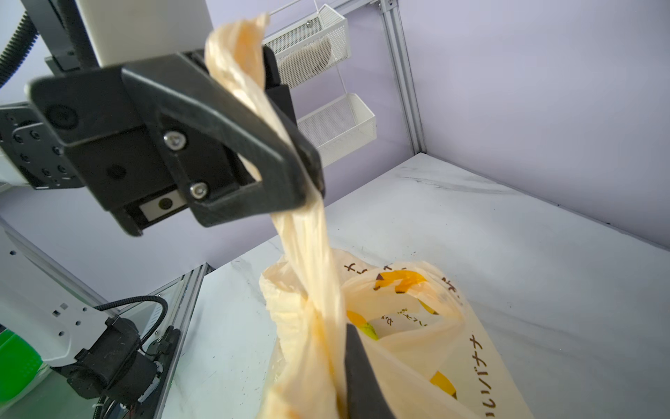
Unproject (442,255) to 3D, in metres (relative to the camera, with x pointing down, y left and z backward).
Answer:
(0.083, -0.186, -0.390)

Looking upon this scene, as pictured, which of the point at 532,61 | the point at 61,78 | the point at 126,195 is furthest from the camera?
the point at 532,61

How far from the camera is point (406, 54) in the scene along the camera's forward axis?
23.15 inches

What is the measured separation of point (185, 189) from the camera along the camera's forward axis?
10.3 cm

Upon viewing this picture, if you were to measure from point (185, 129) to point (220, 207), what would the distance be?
0.105 ft

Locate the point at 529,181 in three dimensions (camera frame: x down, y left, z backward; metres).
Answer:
(-0.035, -0.358, -0.423)

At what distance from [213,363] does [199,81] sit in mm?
476

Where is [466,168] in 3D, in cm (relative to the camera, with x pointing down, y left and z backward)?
(-7.8, -32.9, -57.0)

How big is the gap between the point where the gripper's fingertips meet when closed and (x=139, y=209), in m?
0.105

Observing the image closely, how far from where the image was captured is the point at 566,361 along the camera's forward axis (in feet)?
0.776

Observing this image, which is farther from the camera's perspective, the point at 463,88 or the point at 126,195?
the point at 463,88

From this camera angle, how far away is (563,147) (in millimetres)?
346

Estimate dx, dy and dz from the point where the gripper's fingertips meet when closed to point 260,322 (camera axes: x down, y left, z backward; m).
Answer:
(0.159, 0.131, -0.345)

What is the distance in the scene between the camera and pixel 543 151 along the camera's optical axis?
1.239ft

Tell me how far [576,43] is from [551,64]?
3.3cm

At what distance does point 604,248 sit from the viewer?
299mm

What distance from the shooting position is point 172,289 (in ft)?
2.186

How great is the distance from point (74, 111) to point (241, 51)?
0.063 metres

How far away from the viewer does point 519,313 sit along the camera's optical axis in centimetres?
28.5

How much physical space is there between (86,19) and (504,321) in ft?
1.354

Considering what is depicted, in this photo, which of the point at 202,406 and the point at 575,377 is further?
the point at 202,406

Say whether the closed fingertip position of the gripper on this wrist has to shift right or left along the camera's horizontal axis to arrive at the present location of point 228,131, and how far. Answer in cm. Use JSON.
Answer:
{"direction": "left", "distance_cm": 3.0}

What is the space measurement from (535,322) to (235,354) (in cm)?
43.9

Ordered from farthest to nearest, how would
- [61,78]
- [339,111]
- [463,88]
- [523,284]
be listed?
[339,111] > [463,88] > [523,284] > [61,78]

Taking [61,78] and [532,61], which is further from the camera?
[532,61]

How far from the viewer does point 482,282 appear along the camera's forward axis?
331mm

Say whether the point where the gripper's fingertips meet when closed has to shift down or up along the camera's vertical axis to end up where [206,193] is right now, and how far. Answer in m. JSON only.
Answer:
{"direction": "up", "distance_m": 0.054}
